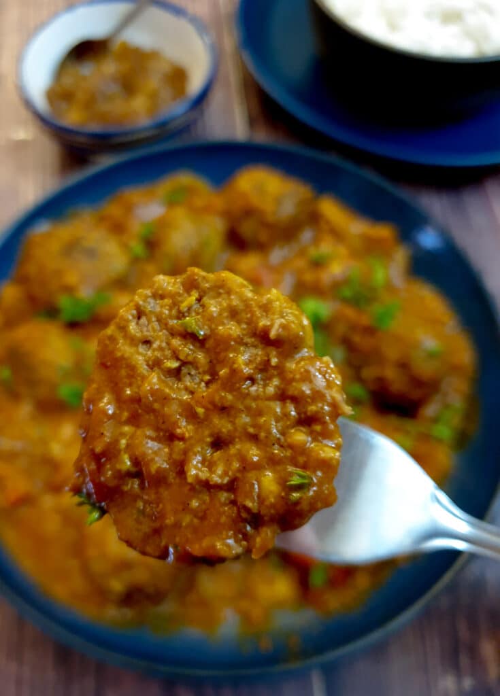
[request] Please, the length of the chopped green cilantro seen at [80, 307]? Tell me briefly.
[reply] Roughly 1.0 in at its longest.
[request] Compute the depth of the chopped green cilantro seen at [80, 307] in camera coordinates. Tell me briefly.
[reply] Somewhere near 15.2 in.
